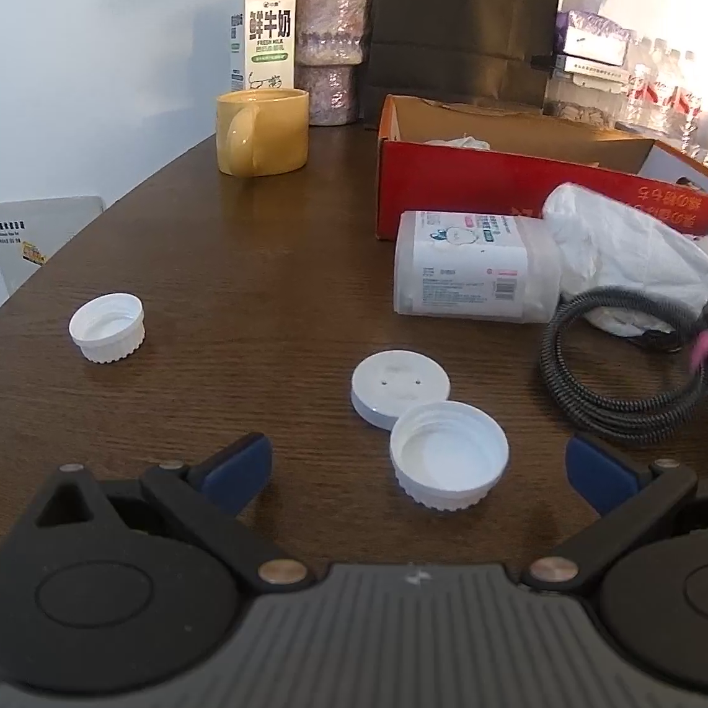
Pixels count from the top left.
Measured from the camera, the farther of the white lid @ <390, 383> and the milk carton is the milk carton.
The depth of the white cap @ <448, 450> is 155 mm.
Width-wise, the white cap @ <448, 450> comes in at 40 mm.
